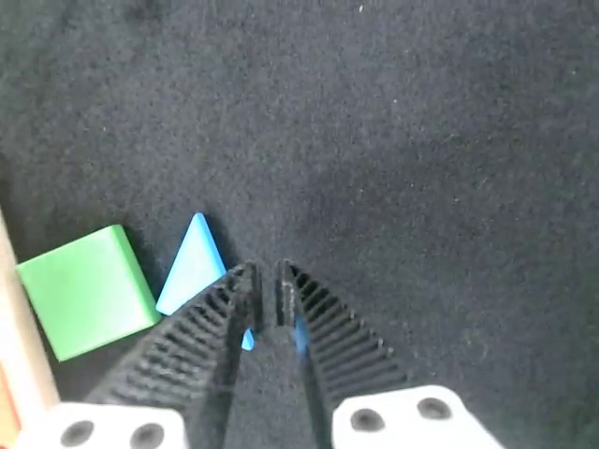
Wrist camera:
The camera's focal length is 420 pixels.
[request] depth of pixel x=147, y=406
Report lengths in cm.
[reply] 7.7 cm.
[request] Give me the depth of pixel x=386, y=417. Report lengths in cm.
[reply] 7.4 cm.
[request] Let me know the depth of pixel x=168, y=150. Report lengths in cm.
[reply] 14.6 cm.
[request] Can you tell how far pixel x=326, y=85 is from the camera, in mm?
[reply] 140 mm.
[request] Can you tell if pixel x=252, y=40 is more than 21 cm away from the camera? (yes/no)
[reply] No.
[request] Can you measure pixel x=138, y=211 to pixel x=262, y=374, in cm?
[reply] 7.2 cm.
